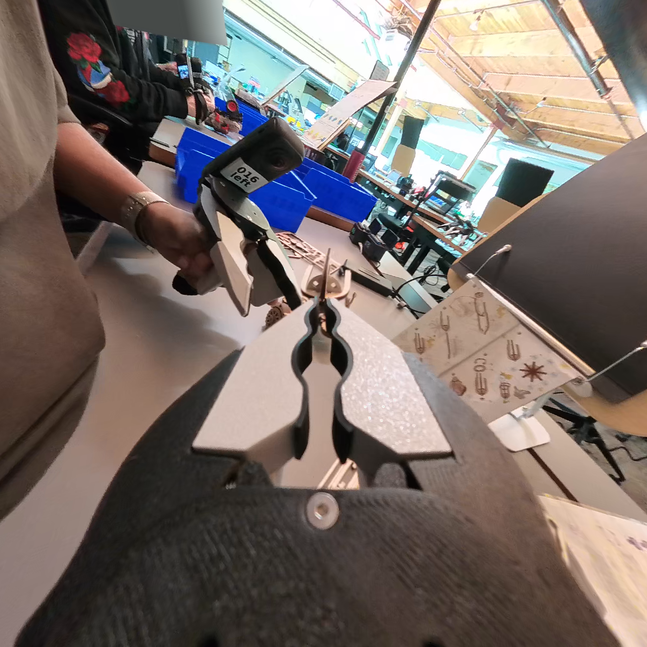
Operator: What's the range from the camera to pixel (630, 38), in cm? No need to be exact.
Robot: ~239 cm.
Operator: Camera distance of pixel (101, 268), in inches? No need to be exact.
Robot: ~13 in.
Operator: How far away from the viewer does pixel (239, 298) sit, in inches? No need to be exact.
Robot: ~8 in.
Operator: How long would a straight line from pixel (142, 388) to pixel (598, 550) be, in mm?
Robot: ~533 mm.
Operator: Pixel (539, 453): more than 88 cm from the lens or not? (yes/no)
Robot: No.
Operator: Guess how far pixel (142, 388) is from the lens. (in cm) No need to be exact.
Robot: ~24 cm.
